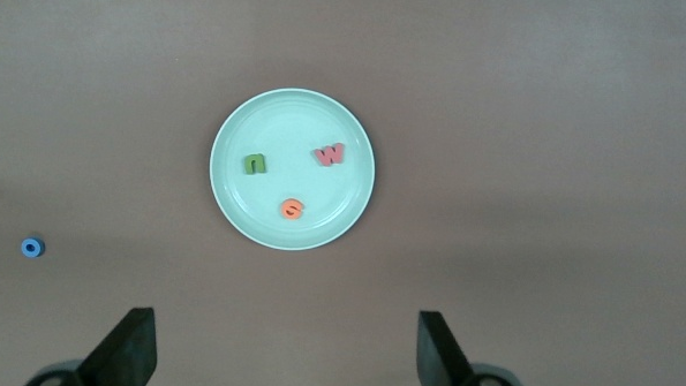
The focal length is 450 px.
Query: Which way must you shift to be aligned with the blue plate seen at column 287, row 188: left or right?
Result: left
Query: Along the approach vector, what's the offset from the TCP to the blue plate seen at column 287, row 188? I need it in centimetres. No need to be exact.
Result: 40
